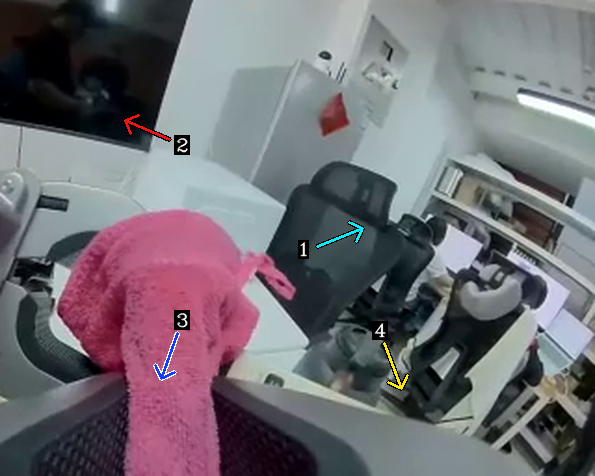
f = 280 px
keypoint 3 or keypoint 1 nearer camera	Keypoint 3
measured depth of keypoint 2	67.6 cm
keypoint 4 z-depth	198.6 cm
